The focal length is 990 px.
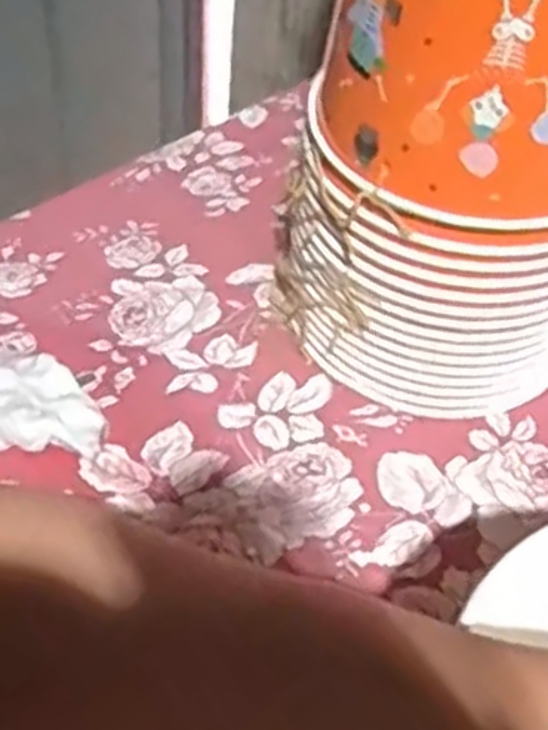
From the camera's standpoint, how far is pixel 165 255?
60.3 cm

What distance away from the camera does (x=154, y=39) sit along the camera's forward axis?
1.46 metres

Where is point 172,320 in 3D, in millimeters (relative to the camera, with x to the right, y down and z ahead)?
(-59, -26, 567)

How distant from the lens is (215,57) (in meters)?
1.46

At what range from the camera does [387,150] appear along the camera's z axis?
43.1 centimetres

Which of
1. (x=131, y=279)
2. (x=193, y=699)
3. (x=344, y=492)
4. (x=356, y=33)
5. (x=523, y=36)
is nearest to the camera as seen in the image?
(x=193, y=699)

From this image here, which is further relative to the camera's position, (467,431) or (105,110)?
(105,110)

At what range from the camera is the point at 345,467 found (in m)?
0.50

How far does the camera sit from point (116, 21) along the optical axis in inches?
55.32

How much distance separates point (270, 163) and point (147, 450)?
0.26m

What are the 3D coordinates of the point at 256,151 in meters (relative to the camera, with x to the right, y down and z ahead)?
(-0.012, -0.148, 0.683)

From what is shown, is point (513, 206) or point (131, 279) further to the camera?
point (131, 279)

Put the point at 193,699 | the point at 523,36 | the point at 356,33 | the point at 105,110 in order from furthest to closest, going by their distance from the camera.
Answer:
1. the point at 105,110
2. the point at 356,33
3. the point at 523,36
4. the point at 193,699

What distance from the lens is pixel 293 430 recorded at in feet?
1.69

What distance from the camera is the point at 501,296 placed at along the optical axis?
0.51 metres

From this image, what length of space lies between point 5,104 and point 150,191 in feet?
2.74

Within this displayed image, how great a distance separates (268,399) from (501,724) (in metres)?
0.32

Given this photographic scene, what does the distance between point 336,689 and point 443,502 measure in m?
0.25

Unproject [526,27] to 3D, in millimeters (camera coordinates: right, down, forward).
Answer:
(95, -128, 376)

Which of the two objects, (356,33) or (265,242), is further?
(265,242)

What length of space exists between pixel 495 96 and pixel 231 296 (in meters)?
0.23

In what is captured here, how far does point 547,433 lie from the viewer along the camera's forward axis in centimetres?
52.7
